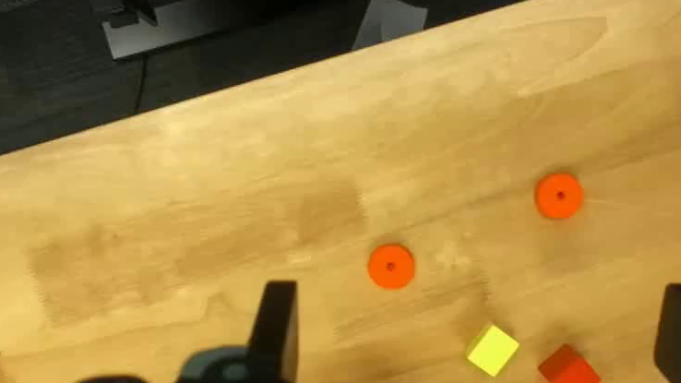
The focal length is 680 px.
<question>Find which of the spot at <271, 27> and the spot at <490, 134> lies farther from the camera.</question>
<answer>The spot at <271, 27> sits farther back.</answer>
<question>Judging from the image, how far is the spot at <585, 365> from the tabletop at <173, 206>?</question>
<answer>~35.3 cm</answer>
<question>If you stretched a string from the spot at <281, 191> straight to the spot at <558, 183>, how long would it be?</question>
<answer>22.2 cm</answer>
